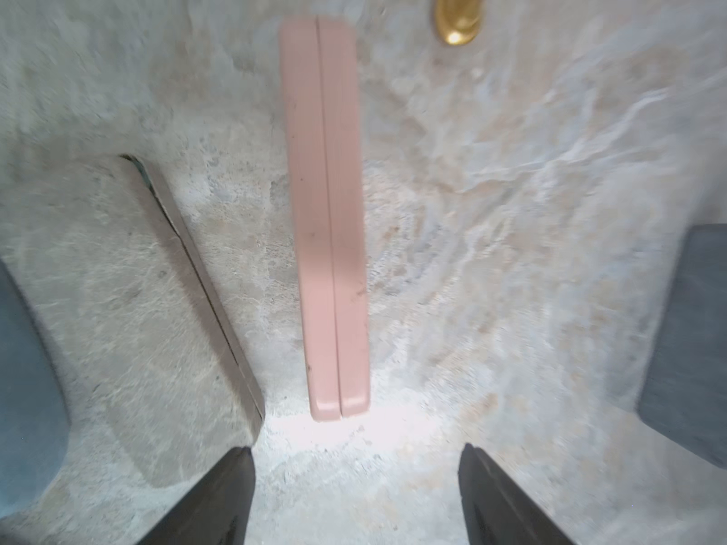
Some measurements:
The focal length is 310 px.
### The surface at (70, 331) and the surface at (656, 284): how much farther off is the second one, in cm? A rough figure will do.
10

### If I'm looking through this camera, how far away is the surface at (658, 142), in cm? A rough figure will do.
22

### The surface at (506, 493) and the surface at (204, 210): which one is nearer to the camera?
surface at (506, 493)

### Given the surface at (131, 193) and the surface at (349, 424), return the one farther from the camera.
surface at (349, 424)

### The surface at (658, 142) is how far from the surface at (349, 424), in cm? A rough figure will do.
29

